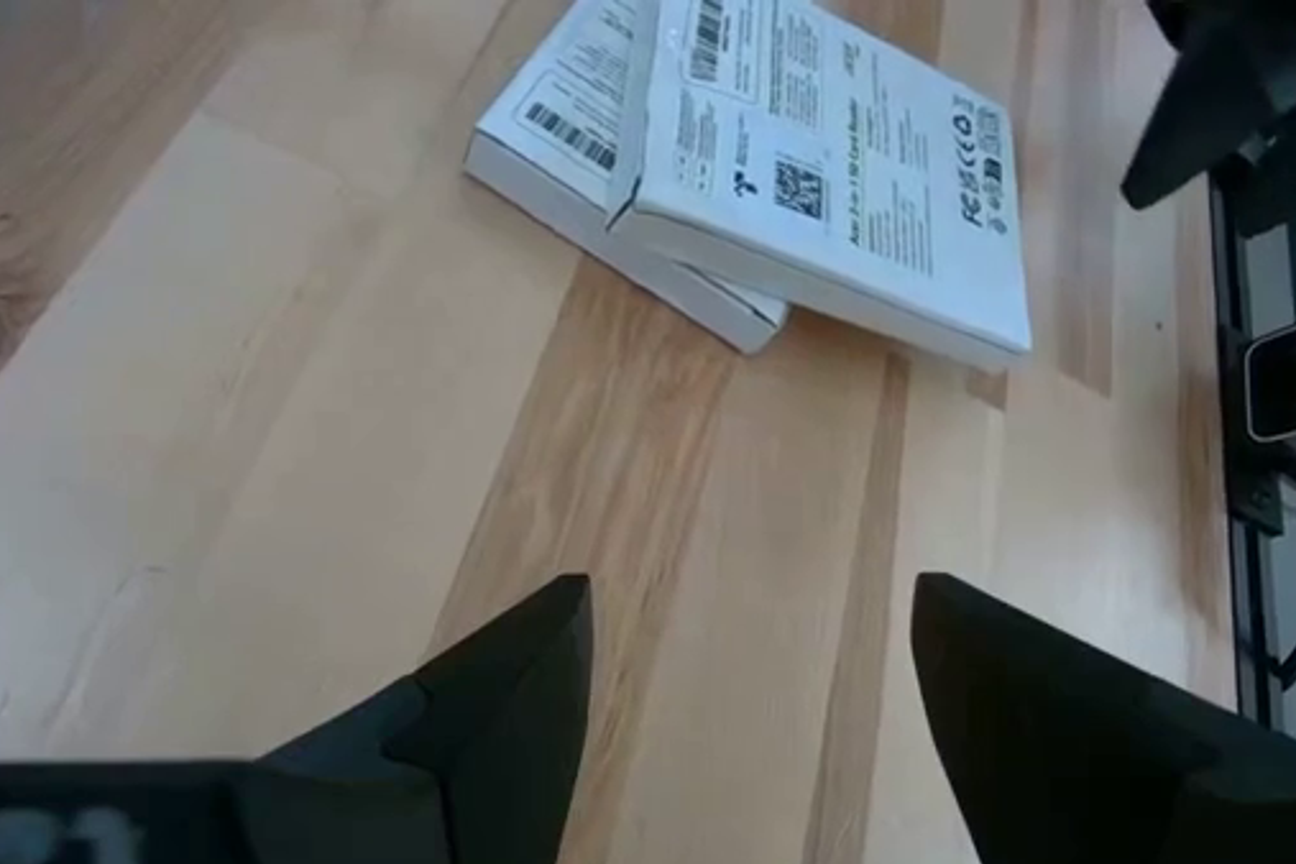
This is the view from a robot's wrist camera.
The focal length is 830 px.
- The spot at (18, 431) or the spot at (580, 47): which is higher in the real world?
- The spot at (580, 47).
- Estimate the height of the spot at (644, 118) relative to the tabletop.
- ~33 millimetres.
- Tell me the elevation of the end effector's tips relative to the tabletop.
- ~72 millimetres.
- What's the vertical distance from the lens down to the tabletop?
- ~167 millimetres.
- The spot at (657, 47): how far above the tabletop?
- ~33 millimetres.
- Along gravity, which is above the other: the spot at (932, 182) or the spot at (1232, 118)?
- The spot at (1232, 118).
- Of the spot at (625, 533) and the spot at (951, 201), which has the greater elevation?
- The spot at (951, 201).
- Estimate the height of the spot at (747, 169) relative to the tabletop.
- ~33 millimetres.
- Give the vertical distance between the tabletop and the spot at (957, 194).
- ~30 millimetres.
